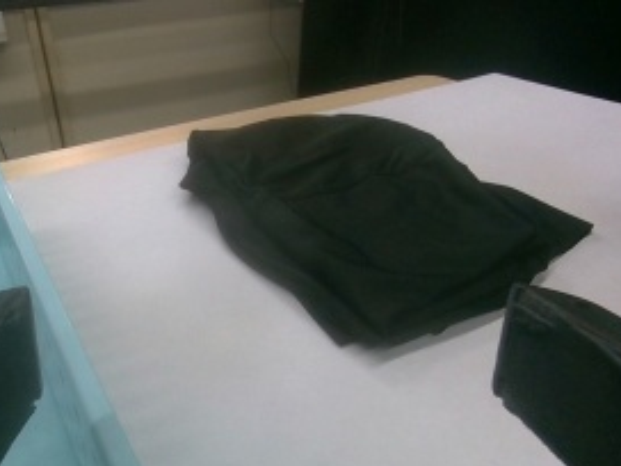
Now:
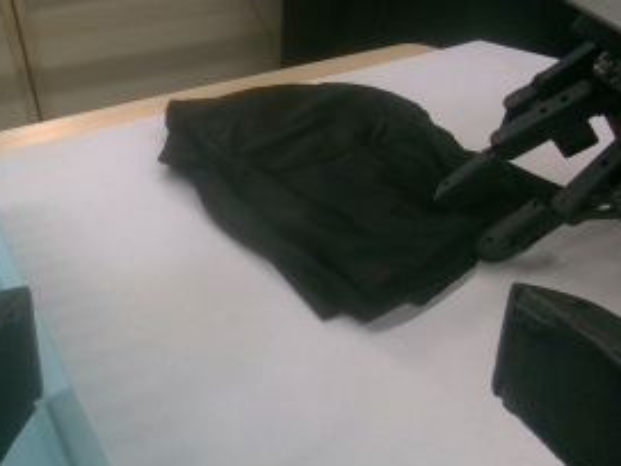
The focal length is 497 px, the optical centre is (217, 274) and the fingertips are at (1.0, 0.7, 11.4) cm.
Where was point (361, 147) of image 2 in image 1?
[376, 176]
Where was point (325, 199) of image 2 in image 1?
[339, 228]
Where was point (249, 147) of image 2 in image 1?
[267, 175]
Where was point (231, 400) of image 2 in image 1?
[248, 421]
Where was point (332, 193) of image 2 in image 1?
[346, 222]
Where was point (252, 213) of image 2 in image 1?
[268, 240]
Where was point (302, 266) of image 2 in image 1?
[314, 294]
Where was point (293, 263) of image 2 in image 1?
[306, 291]
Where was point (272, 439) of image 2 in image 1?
[288, 460]
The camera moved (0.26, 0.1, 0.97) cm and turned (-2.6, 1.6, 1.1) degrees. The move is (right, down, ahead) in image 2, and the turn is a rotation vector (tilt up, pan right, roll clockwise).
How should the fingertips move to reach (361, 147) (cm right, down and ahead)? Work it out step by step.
Match in image 1: (376, 176)
Lens distortion: small
Corrected for the turn = (376, 176) rotated by (2.6, -1.6, -1.1) degrees = (360, 150)
Parallax in y = 150 - 147 = 3 px, too small to triangulate
Estimated depth ~ 33.5 cm
Right of the camera = (x - centre x) * depth / focal length = (361 - 217) * 33.5 / 497 = 9.7 cm
Down from the camera = (y - centre y) * depth / focal length = (147 - 274) * 33.5 / 497 = -8.6 cm
Offset = (right, down, depth) - fingertips = (9.7, -8.6, 33.5) - (1.0, 0.7, 11.4) = (8.7, -9.3, 22.1) cm
Between the fingers? no
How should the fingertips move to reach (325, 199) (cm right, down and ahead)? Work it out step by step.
Match in image 1: (339, 228)
Lens distortion: small
Corrected for the turn = (339, 228) rotated by (2.6, -1.6, -1.1) degrees = (324, 203)
Parallax in y = 203 - 199 = 4 px, too small to triangulate
Estimated depth ~ 28.8 cm
Right of the camera = (x - centre x) * depth / focal length = (325 - 217) * 28.8 / 497 = 6.3 cm
Down from the camera = (y - centre y) * depth / focal length = (199 - 274) * 28.8 / 497 = -4.3 cm
Offset = (right, down, depth) - fingertips = (6.3, -4.3, 28.8) - (1.0, 0.7, 11.4) = (5.3, -5.0, 17.4) cm
Between the fingers? no
